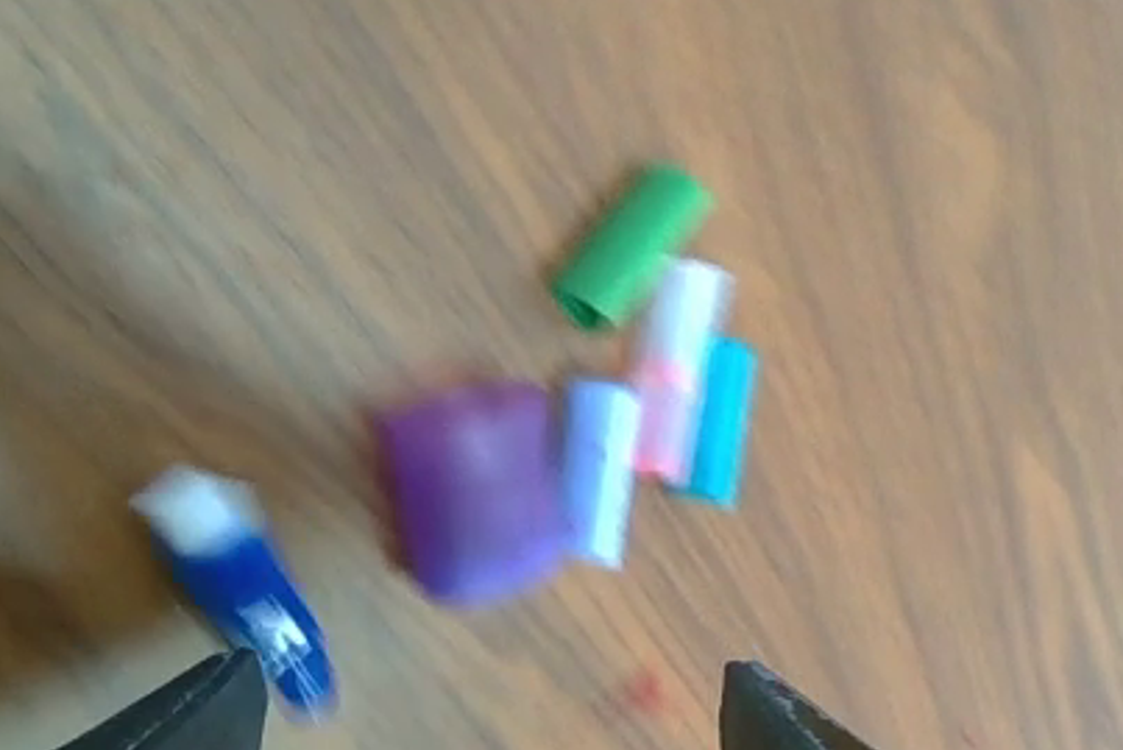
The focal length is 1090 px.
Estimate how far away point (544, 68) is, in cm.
17.3
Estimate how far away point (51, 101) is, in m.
0.133
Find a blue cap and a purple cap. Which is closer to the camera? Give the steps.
Blue cap: pixel (731, 383), depth ≈ 20.0 cm
Purple cap: pixel (469, 458), depth ≈ 16.7 cm
Compare the depths: 16.7 < 20.0
Closer: purple cap
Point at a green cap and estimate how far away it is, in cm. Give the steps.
Position in the image: (606, 282)
Endpoints: (601, 224), (660, 271)
Size in the image = √((660 - 601)² + (271 - 224)²) = 75 px
Actual size ≈ 1.3 cm
Distance from the camera = focal length × actual size / size in the image = 1090 × 1.3 / 75 = 18.9 cm
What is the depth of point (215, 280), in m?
0.150
